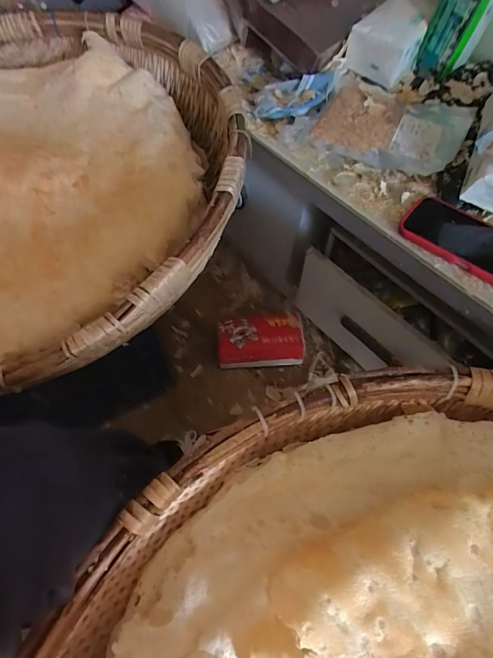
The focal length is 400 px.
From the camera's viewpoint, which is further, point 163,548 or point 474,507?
point 163,548

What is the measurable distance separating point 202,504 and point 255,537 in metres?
0.078

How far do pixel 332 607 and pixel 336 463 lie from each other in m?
0.126

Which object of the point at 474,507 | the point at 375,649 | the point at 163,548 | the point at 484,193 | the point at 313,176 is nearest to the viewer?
the point at 375,649

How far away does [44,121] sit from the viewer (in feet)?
2.169

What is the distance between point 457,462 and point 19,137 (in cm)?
76.1

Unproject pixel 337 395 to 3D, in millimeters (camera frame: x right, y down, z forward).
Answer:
(87, 63, 379)

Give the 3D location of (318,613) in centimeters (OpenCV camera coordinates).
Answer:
(5.4, 21.3, 29.7)

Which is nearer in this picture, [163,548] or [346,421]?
[163,548]

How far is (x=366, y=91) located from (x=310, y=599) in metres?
0.625

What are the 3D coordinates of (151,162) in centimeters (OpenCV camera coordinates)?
(-14.4, -25.2, 60.2)

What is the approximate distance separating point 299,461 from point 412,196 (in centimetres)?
37.4

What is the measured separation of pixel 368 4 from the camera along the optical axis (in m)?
0.608

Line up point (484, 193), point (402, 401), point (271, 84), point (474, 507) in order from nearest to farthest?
point (474, 507), point (402, 401), point (484, 193), point (271, 84)

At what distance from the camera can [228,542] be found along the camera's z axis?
35.9cm

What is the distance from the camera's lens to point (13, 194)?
0.569m

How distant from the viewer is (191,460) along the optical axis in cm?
34.5

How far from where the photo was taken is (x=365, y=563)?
1.028 ft

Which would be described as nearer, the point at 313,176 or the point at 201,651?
the point at 201,651

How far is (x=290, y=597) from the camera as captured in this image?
0.307 metres

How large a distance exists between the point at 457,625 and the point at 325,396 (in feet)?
0.639

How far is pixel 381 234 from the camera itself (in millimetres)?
503

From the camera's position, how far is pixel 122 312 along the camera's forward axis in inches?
15.41
